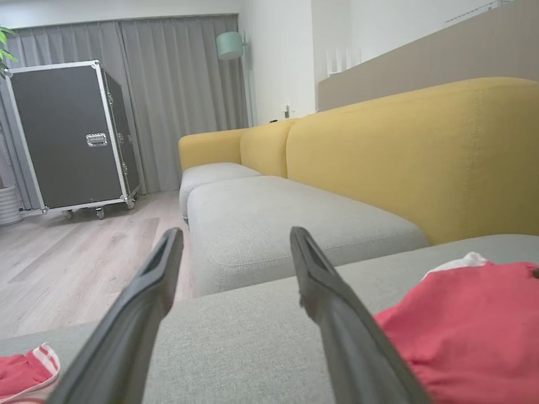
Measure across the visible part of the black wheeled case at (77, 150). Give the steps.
Actual span ≈ 116.6 cm
Endpoints: (59, 64), (90, 208)
Span in pixels = √((90 - 59)² + (208 - 64)²) = 147 px
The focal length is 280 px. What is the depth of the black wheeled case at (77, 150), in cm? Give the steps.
Distance = focal length · actual span / span in pixels = 280 · 116.6 / 147 = 222.1 cm
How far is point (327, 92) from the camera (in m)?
1.678
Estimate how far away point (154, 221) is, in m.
2.183
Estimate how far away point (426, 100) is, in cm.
70.1
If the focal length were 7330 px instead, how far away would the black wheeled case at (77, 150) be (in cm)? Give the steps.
Distance = focal length · actual span / span in pixels = 7330 · 116.6 / 147 = 5814.1 cm
